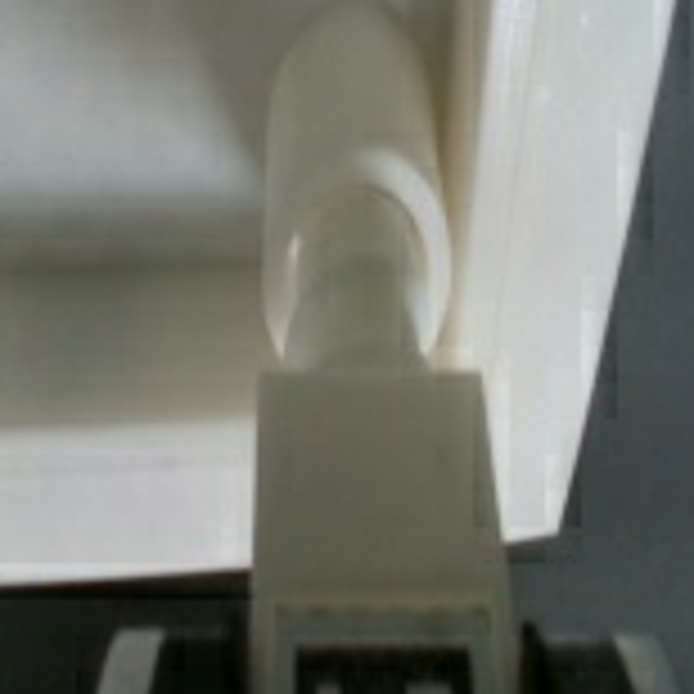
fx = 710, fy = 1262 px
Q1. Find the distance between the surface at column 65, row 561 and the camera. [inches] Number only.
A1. 5.8

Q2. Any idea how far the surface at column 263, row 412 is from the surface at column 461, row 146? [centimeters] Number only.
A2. 5.5

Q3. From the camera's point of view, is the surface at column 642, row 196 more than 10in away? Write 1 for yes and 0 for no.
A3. 0

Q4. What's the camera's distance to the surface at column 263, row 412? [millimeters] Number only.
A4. 81

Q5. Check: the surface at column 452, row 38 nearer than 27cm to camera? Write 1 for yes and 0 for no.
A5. 1

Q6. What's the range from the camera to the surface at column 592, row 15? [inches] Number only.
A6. 4.1

